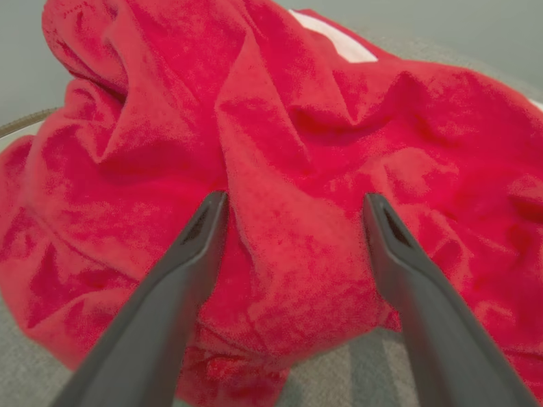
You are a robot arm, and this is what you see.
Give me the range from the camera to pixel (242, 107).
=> 108 mm
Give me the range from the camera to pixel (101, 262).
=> 97 mm
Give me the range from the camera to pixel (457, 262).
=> 102 mm
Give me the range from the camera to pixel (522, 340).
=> 95 mm
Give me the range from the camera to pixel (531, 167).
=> 124 mm
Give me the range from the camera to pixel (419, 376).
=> 69 mm
